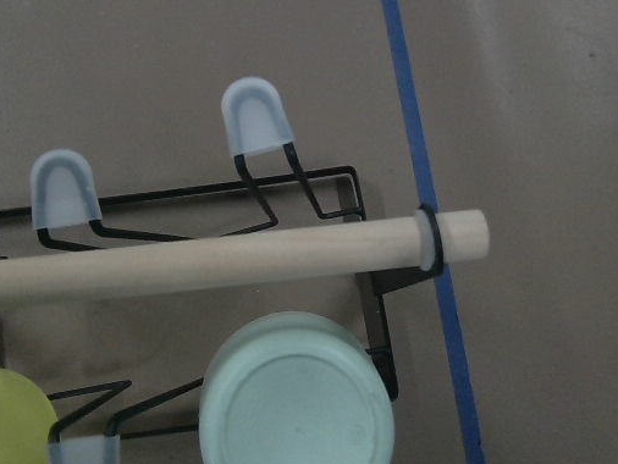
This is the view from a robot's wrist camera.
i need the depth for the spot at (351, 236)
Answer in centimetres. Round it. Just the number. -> 15
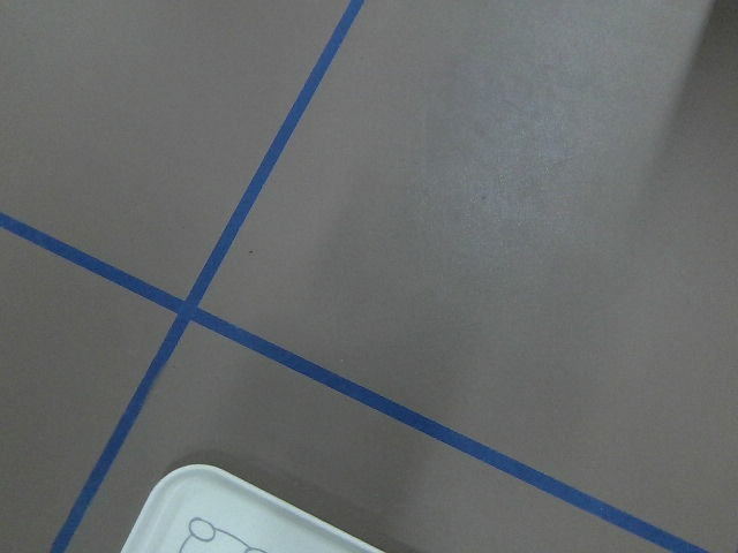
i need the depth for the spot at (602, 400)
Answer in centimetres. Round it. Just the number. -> 36
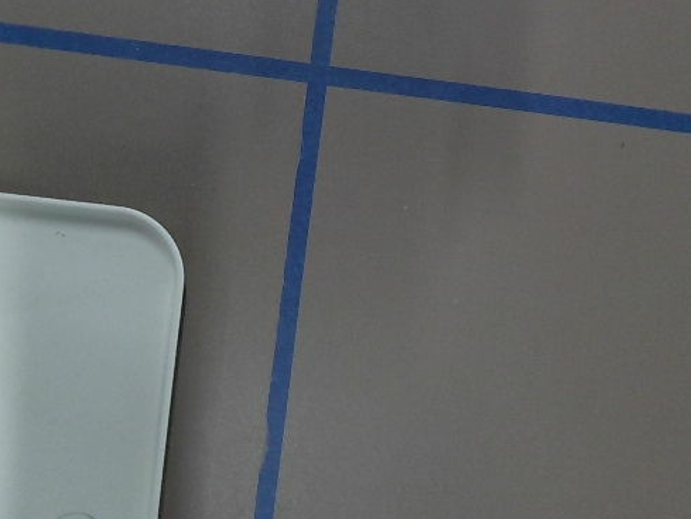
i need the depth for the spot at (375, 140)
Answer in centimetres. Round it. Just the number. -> 34
